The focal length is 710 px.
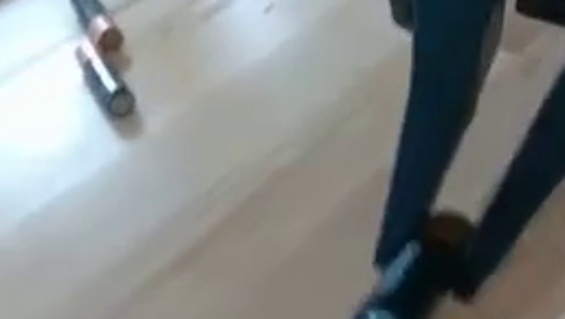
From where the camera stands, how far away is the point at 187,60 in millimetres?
352

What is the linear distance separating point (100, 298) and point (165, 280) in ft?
0.08

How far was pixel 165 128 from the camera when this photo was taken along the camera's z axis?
318 millimetres

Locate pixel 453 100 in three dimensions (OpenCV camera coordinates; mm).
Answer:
(36, -12, 162)

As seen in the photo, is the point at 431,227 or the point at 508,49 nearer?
the point at 431,227

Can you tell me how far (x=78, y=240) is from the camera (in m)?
0.28

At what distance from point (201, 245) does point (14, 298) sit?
0.07 metres

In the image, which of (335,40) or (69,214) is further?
(335,40)

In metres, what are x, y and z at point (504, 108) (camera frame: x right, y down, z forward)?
(0.091, -0.020, 0.311)

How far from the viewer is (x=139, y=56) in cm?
35.8

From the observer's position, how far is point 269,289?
25.2cm

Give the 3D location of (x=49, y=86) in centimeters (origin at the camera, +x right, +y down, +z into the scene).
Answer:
(-11.5, -3.5, 34.6)

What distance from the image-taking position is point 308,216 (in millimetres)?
275

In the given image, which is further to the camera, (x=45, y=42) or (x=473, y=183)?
(x=45, y=42)

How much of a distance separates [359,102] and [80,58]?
0.14 meters

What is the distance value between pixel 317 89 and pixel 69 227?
0.414 feet

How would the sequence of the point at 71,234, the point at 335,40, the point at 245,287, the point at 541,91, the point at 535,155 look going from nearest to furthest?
the point at 535,155 < the point at 245,287 < the point at 71,234 < the point at 541,91 < the point at 335,40

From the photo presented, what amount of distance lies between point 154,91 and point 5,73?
8.4cm

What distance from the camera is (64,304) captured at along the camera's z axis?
253mm

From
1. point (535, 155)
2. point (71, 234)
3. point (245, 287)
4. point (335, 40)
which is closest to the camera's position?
point (535, 155)

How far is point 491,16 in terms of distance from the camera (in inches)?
6.38

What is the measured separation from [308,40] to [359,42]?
0.02 m

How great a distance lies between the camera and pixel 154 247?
26.9 cm
